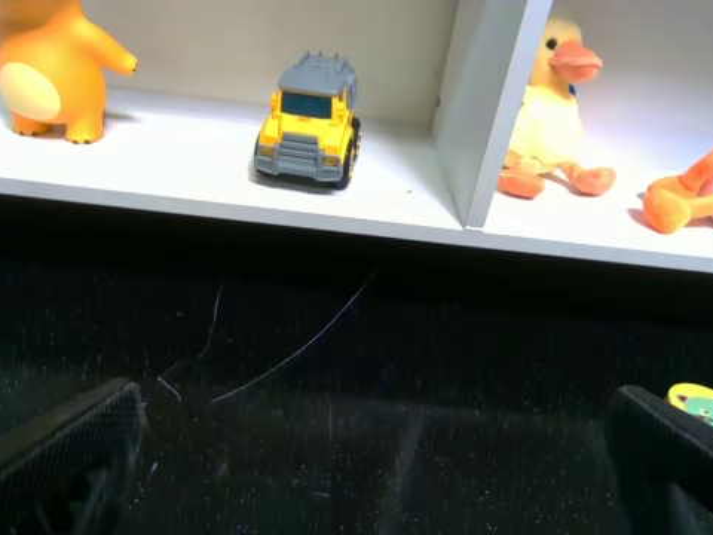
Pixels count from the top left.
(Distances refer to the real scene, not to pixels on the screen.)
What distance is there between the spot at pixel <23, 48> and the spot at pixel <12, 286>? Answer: 6.4 inches.
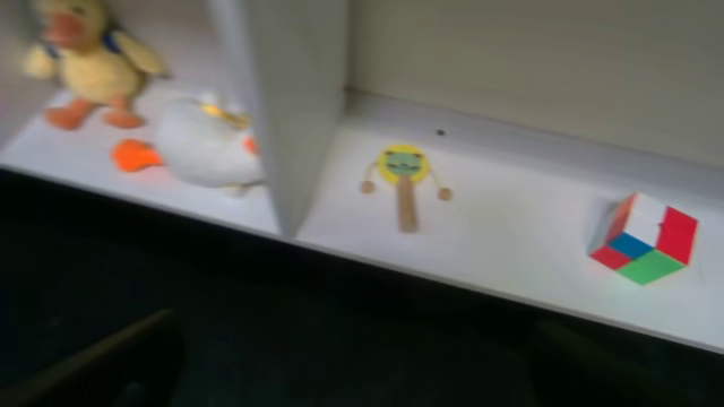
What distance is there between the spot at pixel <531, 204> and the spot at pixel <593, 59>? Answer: 5.6 inches.
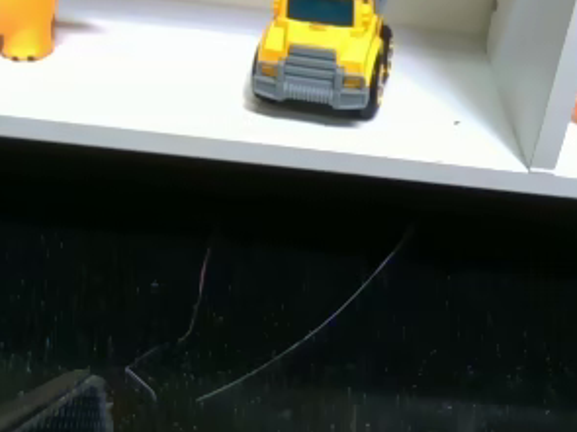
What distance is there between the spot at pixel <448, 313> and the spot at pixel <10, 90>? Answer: 9.8 inches.
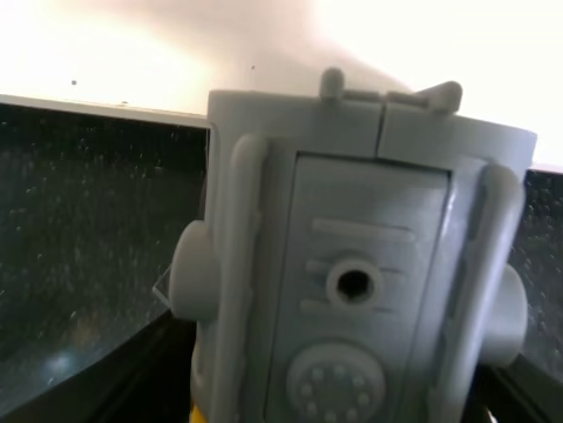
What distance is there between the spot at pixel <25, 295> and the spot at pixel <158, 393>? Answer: 6.3 inches.
